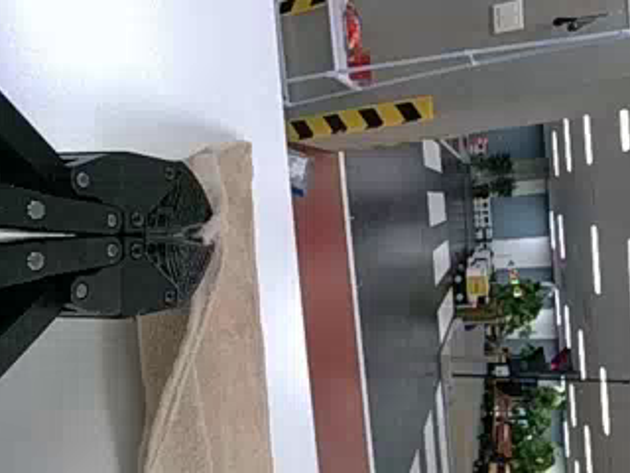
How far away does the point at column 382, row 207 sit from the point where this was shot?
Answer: approx. 409 centimeters
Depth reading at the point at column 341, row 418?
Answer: approx. 279 centimeters
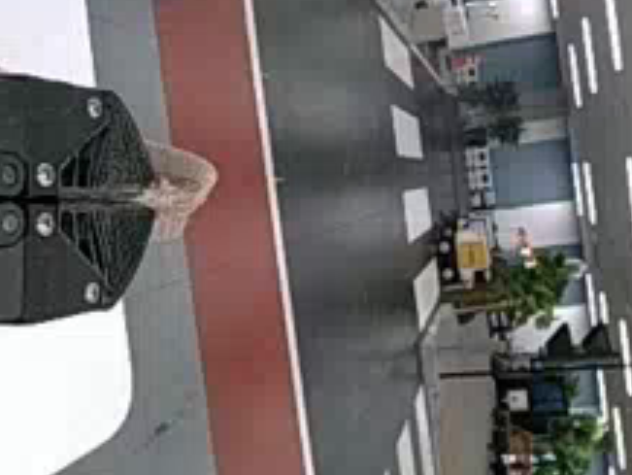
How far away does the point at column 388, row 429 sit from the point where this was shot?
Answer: approx. 481 centimeters
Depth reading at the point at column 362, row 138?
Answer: approx. 509 centimeters
